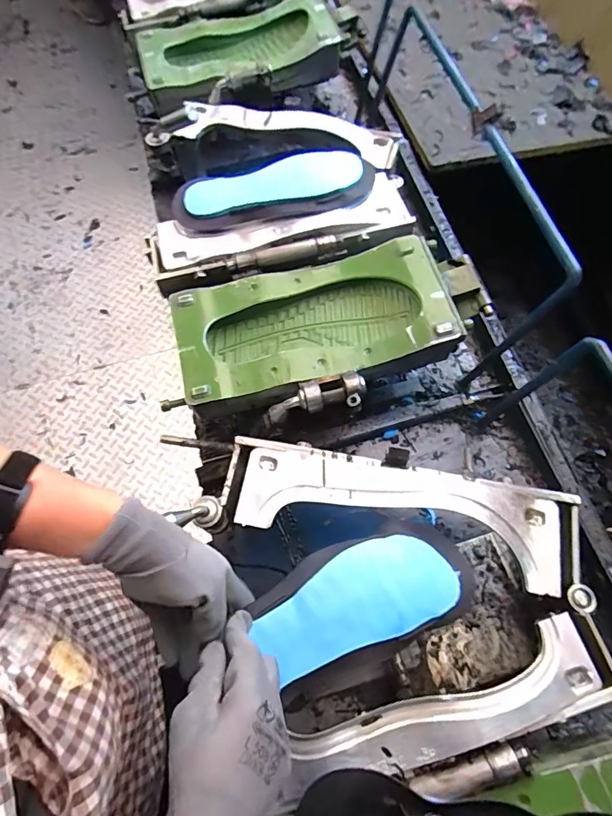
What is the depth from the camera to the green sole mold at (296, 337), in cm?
58.8
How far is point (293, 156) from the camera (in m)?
0.649
